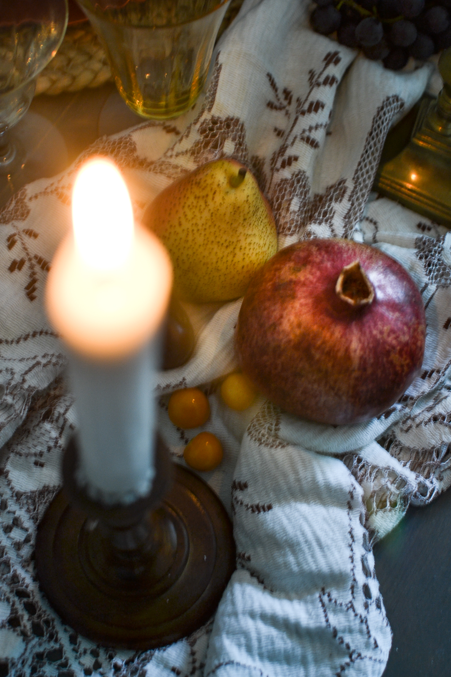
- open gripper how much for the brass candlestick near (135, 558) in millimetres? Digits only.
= 95
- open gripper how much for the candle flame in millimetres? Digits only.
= 17
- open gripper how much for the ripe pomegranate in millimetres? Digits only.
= 85
